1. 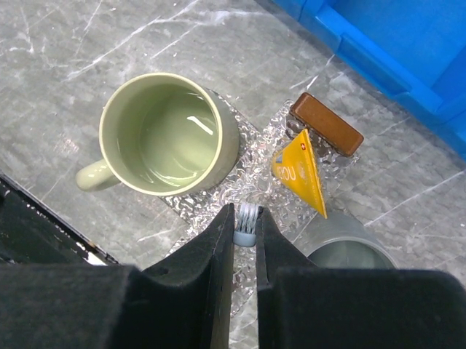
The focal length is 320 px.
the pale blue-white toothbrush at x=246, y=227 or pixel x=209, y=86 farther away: pixel x=209, y=86
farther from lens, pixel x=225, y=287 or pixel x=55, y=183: pixel x=55, y=183
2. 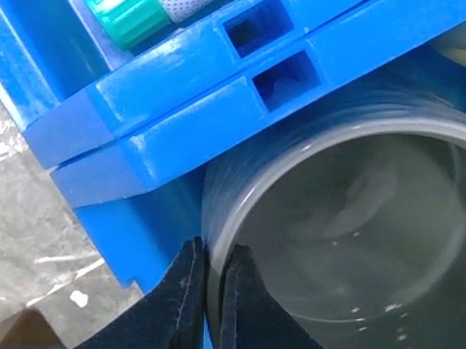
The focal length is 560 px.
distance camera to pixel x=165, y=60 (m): 0.098
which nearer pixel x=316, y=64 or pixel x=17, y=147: pixel x=316, y=64
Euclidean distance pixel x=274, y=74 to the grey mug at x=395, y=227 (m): 0.101
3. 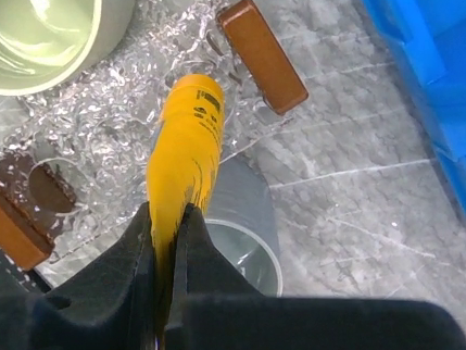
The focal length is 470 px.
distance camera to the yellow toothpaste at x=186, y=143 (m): 0.158
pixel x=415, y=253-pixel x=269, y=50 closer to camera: pixel x=269, y=50
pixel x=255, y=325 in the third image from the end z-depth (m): 0.327
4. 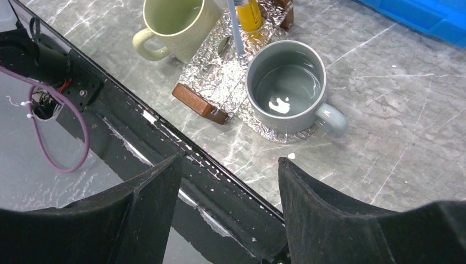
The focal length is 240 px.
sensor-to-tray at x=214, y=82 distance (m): 0.309
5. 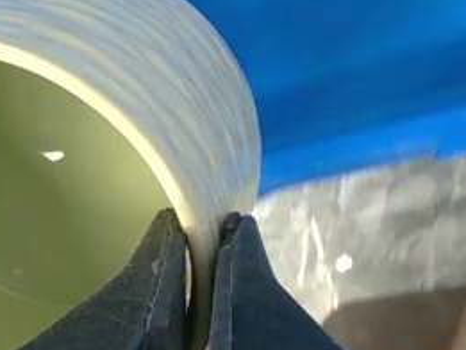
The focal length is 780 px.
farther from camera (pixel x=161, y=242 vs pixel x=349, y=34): pixel x=349, y=34
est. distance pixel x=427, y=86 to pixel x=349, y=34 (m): 0.038
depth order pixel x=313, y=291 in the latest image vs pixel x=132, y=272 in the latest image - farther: pixel x=313, y=291 in the latest image
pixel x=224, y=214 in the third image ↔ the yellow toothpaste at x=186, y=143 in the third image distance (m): 0.103
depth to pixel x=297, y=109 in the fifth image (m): 0.328
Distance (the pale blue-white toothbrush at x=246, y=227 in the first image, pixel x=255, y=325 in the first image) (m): 0.242
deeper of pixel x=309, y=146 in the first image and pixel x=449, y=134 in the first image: pixel x=449, y=134 in the first image
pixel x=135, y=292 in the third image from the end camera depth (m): 0.078
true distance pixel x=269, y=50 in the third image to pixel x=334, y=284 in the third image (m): 0.227
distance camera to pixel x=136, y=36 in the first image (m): 0.323
